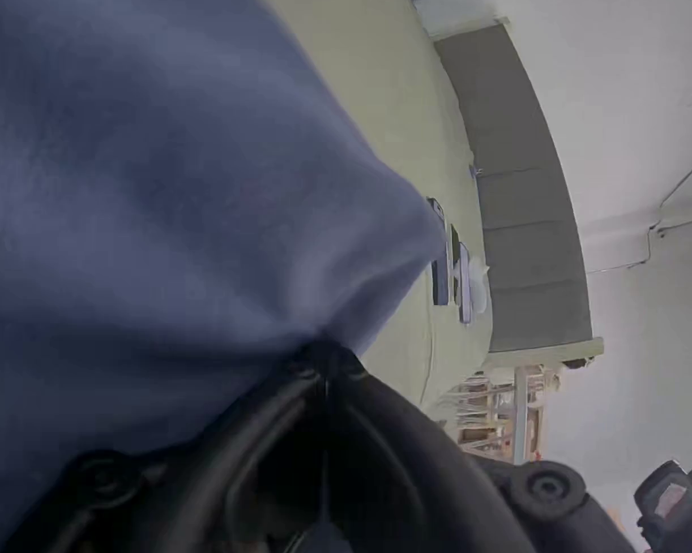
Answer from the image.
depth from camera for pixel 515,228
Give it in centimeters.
78.1 centimeters

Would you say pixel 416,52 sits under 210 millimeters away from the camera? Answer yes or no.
no

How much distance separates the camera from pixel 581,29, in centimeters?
85.8 centimeters

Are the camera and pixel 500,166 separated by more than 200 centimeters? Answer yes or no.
no

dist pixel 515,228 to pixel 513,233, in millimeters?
15 millimeters

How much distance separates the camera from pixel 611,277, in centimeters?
369.0 centimeters

